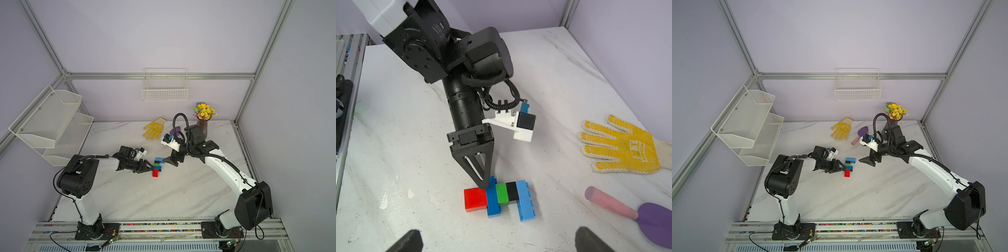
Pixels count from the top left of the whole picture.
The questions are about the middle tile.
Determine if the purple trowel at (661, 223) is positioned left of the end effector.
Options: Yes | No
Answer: No
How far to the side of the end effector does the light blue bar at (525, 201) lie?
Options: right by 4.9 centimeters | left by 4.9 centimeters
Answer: right by 4.9 centimeters
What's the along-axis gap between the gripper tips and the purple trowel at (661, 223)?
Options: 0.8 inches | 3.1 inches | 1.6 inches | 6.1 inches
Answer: 6.1 inches
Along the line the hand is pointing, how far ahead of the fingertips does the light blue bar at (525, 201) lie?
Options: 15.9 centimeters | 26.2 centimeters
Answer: 15.9 centimeters
